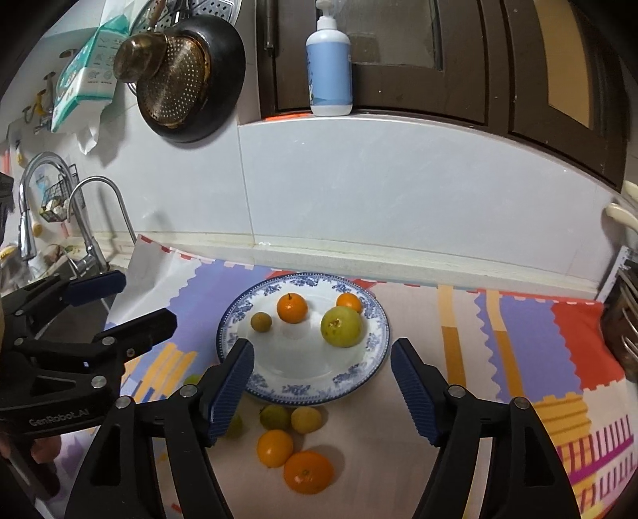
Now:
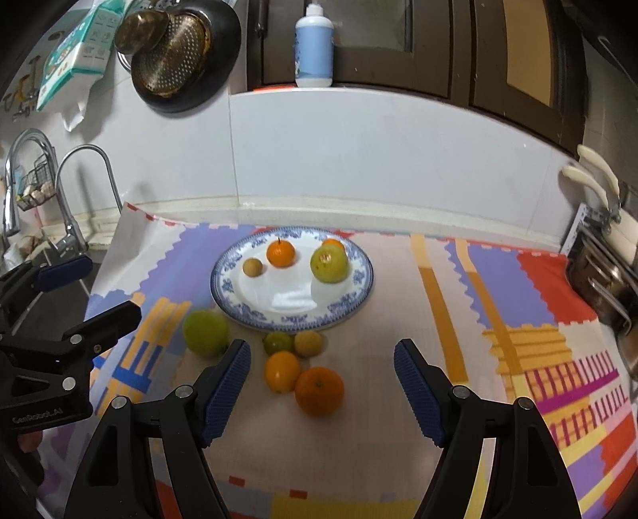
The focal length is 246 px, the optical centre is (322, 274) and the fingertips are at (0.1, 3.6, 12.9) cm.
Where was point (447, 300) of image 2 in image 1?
[467, 370]
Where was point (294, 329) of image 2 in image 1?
[293, 402]
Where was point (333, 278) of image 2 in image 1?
[344, 343]
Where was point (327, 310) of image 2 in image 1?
[332, 383]
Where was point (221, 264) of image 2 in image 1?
[231, 314]
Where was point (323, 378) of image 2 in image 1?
[311, 466]
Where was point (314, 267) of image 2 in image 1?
[323, 332]
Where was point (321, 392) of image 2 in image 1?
[307, 480]
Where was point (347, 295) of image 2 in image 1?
[356, 366]
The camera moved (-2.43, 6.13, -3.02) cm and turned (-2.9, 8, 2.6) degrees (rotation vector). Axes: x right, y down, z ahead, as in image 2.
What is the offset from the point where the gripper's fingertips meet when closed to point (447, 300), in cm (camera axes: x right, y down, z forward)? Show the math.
In image 1: (467, 370)
Lens distortion: too large to triangulate
Depth by eye ≈ 30.5 cm
Right of the camera ≈ 17.0 cm
Down from the camera ≈ 3.5 cm
From the fingertips = (right, down, depth) - fingertips = (17.0, 3.5, 30.5) - (0.1, 3.6, 12.9) = (16.9, -0.1, 17.6) cm
Between the fingers? no
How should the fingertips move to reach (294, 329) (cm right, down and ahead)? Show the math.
In image 1: (293, 402)
Lens distortion: too large to triangulate
Depth by eye ≈ 25.2 cm
Right of the camera = (x - centre x) * depth / focal length = (294 - 322) * 25.2 / 246 = -2.9 cm
Down from the camera = (y - centre y) * depth / focal length = (329 - 274) * 25.2 / 246 = 5.6 cm
From the fingertips = (right, down, depth) - fingertips = (-2.9, 5.6, 25.2) - (0.1, 3.6, 12.9) = (-3.0, 2.0, 12.3) cm
Between the fingers? no
